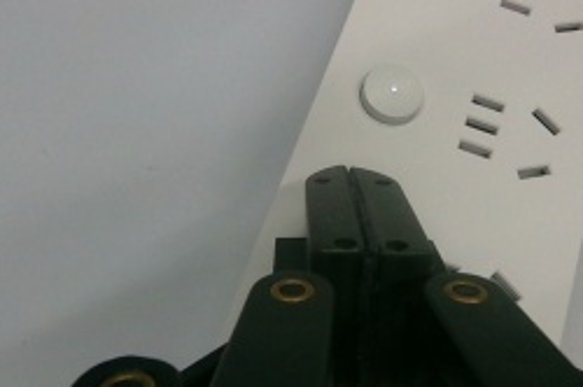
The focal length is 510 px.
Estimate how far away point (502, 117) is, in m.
0.120
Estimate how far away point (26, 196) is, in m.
0.140
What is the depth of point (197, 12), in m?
0.162
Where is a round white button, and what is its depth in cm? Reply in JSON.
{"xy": [390, 89], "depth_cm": 11.6}
